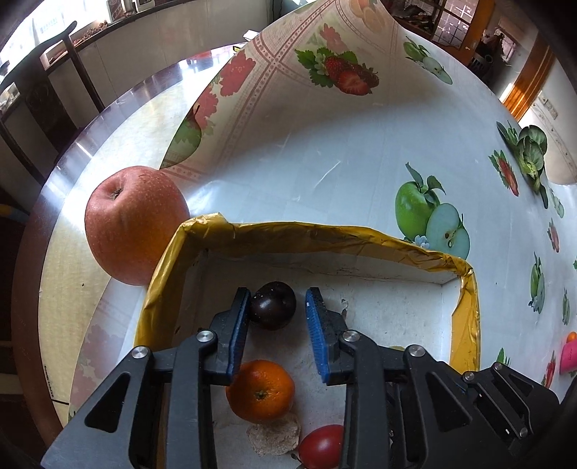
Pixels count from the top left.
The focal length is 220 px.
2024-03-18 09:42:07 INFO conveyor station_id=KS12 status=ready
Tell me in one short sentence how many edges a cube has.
A cube has 12 edges.
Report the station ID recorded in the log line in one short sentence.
The station ID is KS12.
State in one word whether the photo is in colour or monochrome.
Colour
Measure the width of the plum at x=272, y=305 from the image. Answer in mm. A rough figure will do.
Approximately 23 millimeters.
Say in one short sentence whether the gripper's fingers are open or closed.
The gripper's fingers are open, with a gap between them.
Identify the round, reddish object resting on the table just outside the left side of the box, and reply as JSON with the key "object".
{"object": "apple"}
